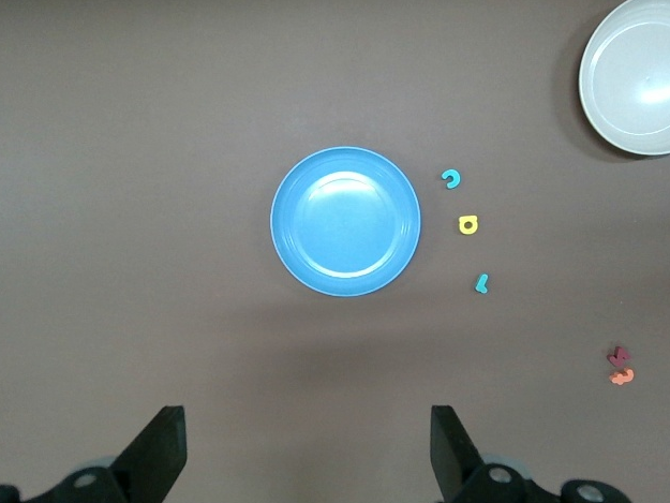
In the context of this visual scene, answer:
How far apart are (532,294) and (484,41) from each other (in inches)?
13.58

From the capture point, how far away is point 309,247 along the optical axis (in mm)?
567

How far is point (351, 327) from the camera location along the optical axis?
0.59m

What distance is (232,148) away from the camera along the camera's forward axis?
22.19 inches

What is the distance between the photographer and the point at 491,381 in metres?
0.59

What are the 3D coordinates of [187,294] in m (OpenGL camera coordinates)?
(-0.209, -0.061, -0.587)

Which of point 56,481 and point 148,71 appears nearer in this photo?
point 148,71

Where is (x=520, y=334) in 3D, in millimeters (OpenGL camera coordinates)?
(262, -117, -581)

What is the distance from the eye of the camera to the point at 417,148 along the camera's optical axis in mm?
558

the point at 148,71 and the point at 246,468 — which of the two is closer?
the point at 148,71

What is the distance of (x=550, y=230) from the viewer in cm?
56.5

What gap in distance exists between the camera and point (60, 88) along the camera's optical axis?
0.56 meters

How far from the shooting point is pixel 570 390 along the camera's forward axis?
588 millimetres

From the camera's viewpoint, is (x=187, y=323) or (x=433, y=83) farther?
(x=187, y=323)

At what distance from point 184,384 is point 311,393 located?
18.5cm

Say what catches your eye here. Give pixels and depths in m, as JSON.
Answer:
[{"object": "blue plate", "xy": [345, 221], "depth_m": 0.564}]

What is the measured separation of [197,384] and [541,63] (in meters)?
0.65

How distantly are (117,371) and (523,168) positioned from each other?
25.26 inches
